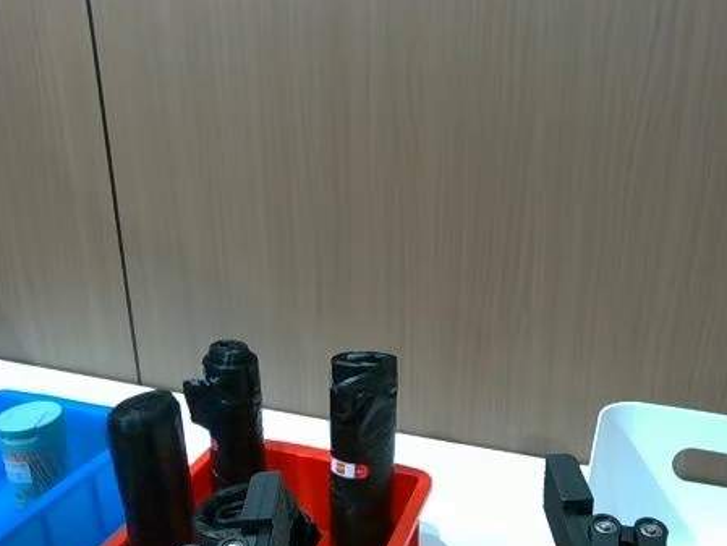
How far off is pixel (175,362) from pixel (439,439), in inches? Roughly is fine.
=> approx. 12 inches
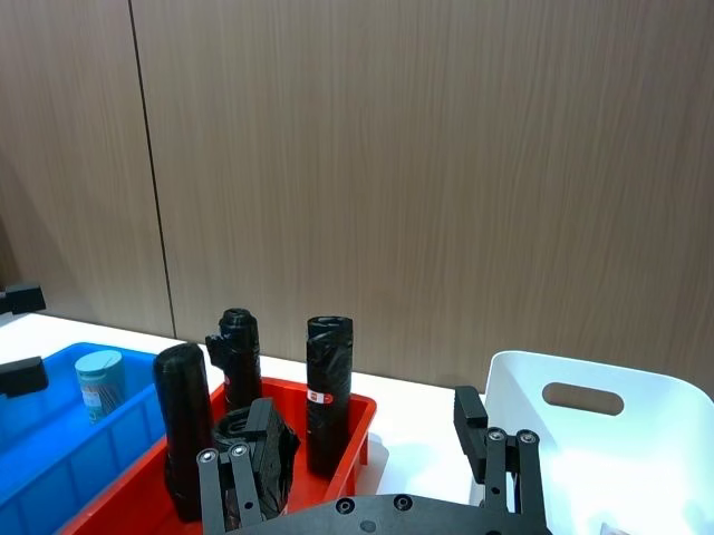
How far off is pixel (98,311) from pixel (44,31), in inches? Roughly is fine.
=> approx. 18 inches
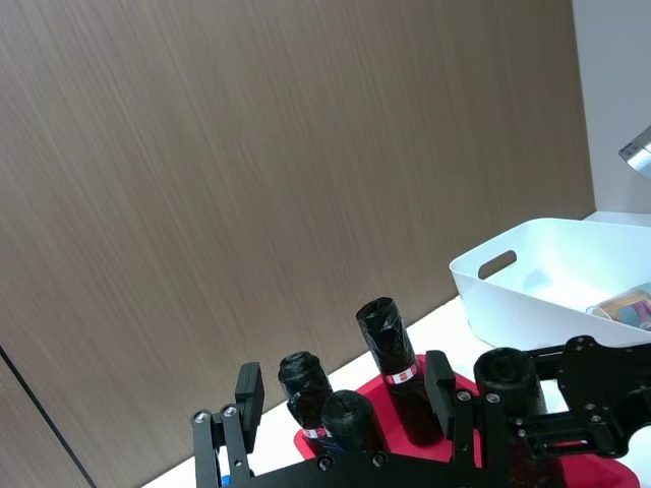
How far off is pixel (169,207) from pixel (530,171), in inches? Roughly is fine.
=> approx. 25 inches
